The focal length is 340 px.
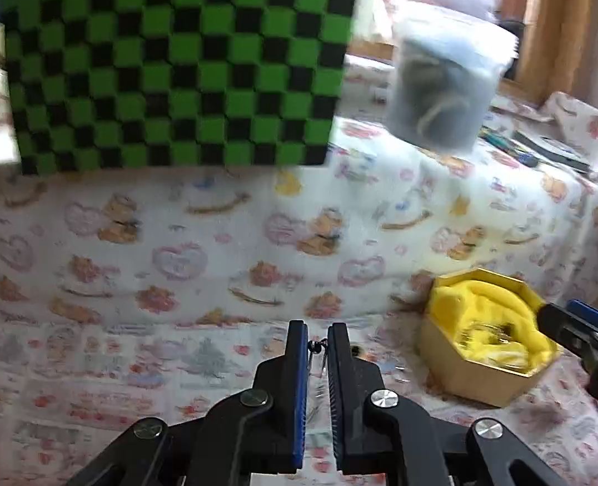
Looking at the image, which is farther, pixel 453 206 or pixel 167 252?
pixel 453 206

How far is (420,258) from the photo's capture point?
0.262 m

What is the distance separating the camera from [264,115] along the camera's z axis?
0.153 m

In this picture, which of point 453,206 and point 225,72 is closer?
point 225,72

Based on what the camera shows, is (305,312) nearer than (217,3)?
No

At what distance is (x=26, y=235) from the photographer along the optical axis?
17.8 centimetres

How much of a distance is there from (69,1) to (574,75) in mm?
514

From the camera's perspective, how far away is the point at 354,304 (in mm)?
276

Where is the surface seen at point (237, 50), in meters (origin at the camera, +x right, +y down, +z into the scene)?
(-0.028, -0.083, 0.130)

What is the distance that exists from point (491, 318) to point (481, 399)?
0.084 m

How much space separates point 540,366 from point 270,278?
20.9 cm

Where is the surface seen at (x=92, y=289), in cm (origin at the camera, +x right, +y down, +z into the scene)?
(-15.1, 3.4, 21.5)

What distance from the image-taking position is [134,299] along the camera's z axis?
230mm

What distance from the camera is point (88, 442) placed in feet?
0.505

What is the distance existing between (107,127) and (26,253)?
0.128 meters

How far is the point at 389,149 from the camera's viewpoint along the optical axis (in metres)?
0.208

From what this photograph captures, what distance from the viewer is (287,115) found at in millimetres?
155
